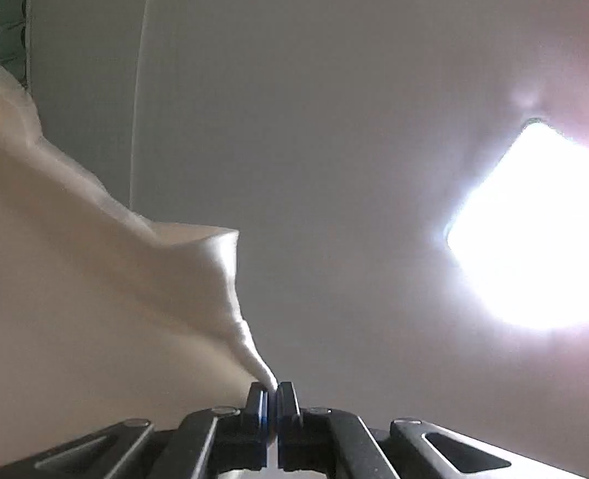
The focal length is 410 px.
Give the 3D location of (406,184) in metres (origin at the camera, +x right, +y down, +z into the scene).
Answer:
(0.230, -0.116, 0.822)

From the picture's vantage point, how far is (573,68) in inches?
20.17

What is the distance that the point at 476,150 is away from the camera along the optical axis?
0.71 m

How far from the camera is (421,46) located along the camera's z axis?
1.999ft

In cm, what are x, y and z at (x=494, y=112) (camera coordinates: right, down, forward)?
(34.7, -23.2, 63.4)

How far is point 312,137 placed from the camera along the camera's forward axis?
83.1 centimetres

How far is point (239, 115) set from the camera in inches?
33.72

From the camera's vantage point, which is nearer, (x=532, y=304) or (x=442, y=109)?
(x=442, y=109)

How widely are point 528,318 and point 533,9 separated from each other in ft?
2.41

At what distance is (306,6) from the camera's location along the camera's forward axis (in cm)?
63.0

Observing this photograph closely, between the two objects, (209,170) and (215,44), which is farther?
(209,170)

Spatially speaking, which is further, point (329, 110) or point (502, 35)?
point (329, 110)

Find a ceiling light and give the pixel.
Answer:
(550, 229)

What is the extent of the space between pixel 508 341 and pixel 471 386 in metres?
0.28

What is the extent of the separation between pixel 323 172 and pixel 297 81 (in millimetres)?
214

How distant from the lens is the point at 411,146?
760 millimetres

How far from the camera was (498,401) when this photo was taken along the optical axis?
1.18 m

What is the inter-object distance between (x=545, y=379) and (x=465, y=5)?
3.425ft
